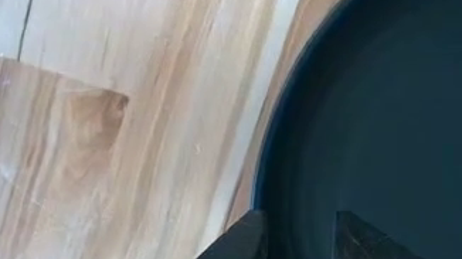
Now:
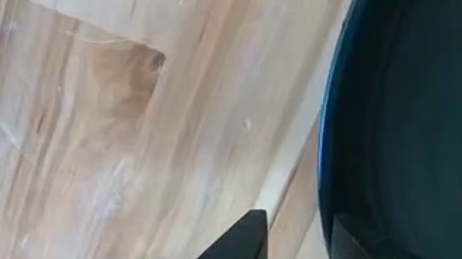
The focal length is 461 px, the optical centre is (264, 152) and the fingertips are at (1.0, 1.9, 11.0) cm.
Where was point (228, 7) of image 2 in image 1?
[175, 58]
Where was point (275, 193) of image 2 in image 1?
[224, 204]
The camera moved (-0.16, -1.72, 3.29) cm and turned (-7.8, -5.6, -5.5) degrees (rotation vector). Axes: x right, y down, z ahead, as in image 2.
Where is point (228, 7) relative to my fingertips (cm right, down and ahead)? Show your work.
Same point in image 1: (175, 58)
Lens distortion: small
Corrected for the turn = (175, 58) rotated by (7.8, 5.6, 5.5) degrees = (231, -14)
Parallax in y = -14 - 7 = -21 px
Pixels from centre = -14 - 152 = -166 px
Depth = (focal length * move down - pixels from centre * move ahead) / parallax = (461 * (-1.72) - (-166) * 3.29) / (-21) = (-792.92 - (-546.14)) / (-21) = -246.78 / (-21) = 11.8 cm
Right of the camera = (x - centre x) * depth / focal length = (228 - 264) * 11.8 / 461 = -0.9 cm
Down from the camera = (y - centre y) * depth / focal length = (7 - 152) * 11.8 / 461 = -3.7 cm
Offset = (right, down, depth) - fingertips = (-0.9, -3.7, 11.8) - (1.0, 1.9, 11.0) = (-1.9, -5.6, 0.8) cm
Between the fingers? no
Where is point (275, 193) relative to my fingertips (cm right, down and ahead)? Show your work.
Same point in image 1: (224, 204)
Lens distortion: small
Corrected for the turn = (224, 204) rotated by (7.8, 5.6, 5.5) degrees = (268, 139)
Parallax in y = 139 - 193 = -54 px
Pixels from centre = 139 - 152 = -13 px
Depth = (focal length * move down - pixels from centre * move ahead) / parallax = (461 * (-1.72) - (-13) * 3.29) / (-54) = (-792.92 - (-42.77)) / (-54) = -750.15 / (-54) = 13.9 cm
Right of the camera = (x - centre x) * depth / focal length = (275 - 264) * 13.9 / 461 = 0.3 cm
Down from the camera = (y - centre y) * depth / focal length = (193 - 152) * 13.9 / 461 = 1.2 cm
Offset = (right, down, depth) - fingertips = (0.3, 1.2, 13.9) - (1.0, 1.9, 11.0) = (-0.7, -0.7, 2.9) cm
Between the fingers? no
